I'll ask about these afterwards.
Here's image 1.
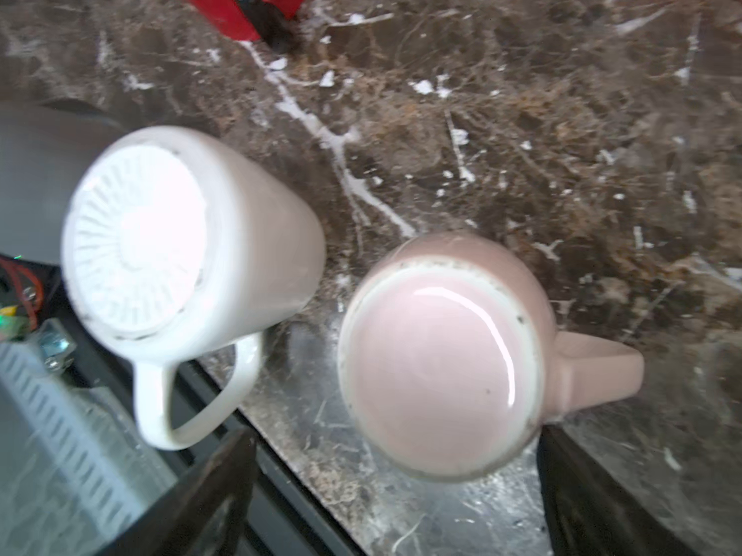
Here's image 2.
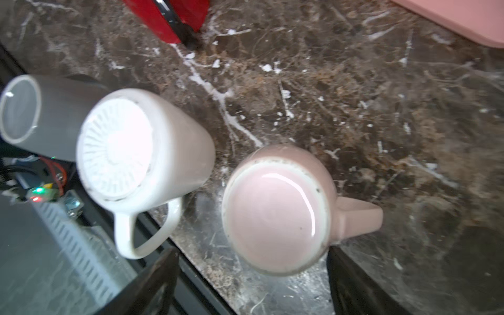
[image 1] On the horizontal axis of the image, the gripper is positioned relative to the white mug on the right.
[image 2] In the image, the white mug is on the left.
